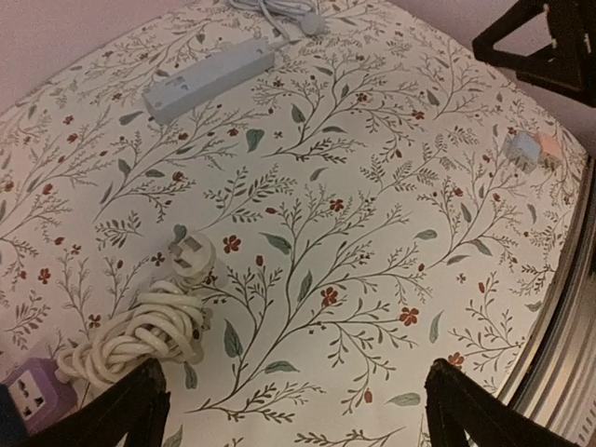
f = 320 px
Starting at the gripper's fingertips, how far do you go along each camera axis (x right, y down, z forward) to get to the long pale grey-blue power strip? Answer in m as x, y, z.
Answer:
(-0.099, -0.207, 0.245)
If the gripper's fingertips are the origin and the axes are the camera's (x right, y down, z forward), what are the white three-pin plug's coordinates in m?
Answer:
(-0.075, -0.024, 0.128)
